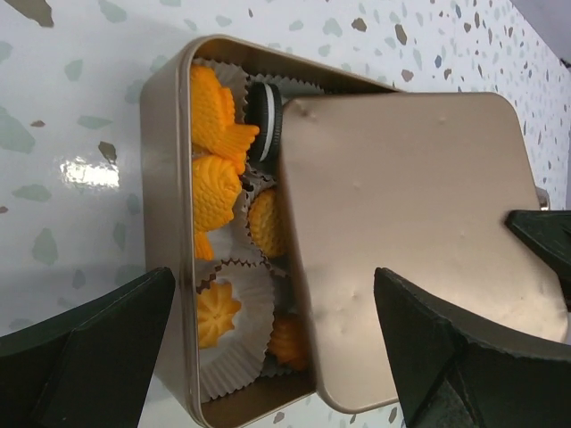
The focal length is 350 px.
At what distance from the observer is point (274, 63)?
7.26 inches

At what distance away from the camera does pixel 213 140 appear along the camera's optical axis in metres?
0.180

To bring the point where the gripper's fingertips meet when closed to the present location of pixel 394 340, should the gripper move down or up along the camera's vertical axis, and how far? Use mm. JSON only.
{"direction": "down", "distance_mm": 18}

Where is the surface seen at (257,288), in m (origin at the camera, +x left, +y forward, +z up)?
(0.021, 0.216, -0.044)

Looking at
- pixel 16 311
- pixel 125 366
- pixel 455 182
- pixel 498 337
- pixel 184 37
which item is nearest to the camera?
pixel 498 337

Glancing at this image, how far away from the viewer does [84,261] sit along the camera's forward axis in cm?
17.2

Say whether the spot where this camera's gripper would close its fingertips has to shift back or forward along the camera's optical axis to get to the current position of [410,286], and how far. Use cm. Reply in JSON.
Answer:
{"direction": "back", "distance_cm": 3.2}

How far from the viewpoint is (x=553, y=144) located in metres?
0.648

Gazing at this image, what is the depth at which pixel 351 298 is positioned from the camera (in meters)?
0.193

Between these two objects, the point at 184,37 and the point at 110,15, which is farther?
the point at 184,37

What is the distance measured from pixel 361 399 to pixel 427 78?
32.0 centimetres

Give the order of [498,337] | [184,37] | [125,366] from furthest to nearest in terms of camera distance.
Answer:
[184,37] > [125,366] > [498,337]

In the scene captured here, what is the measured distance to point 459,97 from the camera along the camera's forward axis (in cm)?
23.4

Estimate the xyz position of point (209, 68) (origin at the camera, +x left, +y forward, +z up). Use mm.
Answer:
(43, 180, 77)

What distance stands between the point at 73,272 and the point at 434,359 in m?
0.164

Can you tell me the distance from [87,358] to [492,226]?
0.765ft

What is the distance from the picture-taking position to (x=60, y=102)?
0.163m

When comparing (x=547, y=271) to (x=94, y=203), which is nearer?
(x=94, y=203)

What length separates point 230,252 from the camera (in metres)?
0.205

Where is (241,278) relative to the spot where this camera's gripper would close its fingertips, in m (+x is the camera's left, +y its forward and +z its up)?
(0.022, 0.062, -0.013)

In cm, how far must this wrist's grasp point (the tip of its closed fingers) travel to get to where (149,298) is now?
5.0

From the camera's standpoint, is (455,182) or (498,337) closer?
(498,337)

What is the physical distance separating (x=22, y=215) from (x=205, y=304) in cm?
9.9

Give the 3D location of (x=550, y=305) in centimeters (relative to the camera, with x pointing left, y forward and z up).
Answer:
(-17.3, 22.9, -5.9)

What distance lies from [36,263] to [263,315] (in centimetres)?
12.3

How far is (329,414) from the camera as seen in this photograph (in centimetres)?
28.7

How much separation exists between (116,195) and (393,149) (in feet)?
0.528
